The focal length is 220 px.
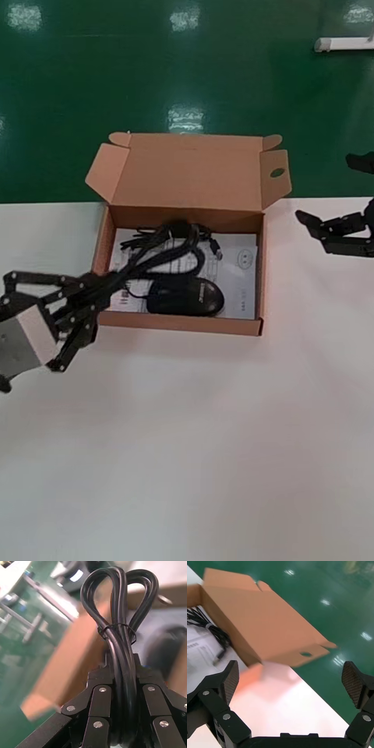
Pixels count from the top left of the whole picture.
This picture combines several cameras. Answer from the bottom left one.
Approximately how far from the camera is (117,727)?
13.0 centimetres

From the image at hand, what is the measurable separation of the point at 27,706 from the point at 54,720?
360 millimetres

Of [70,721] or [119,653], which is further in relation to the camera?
[119,653]

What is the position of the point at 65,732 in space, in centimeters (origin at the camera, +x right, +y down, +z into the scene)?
(-1.2, 3.5, 9.8)

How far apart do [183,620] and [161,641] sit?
0.152 feet

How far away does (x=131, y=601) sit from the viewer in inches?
16.10

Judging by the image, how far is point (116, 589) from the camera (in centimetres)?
16.1

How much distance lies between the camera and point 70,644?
1.590 ft

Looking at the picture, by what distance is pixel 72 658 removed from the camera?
0.426 m

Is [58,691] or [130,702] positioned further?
[58,691]

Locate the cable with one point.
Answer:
(119, 611)

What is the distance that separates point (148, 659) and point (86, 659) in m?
0.114

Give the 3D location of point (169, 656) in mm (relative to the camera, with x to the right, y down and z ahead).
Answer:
(111, 3, 312)

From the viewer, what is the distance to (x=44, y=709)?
0.383 metres

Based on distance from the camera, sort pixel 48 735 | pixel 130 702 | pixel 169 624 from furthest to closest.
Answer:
pixel 169 624
pixel 130 702
pixel 48 735

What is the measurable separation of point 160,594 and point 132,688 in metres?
0.268

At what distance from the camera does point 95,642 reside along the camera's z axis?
1.311ft

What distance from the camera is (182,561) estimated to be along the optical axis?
0.422 meters
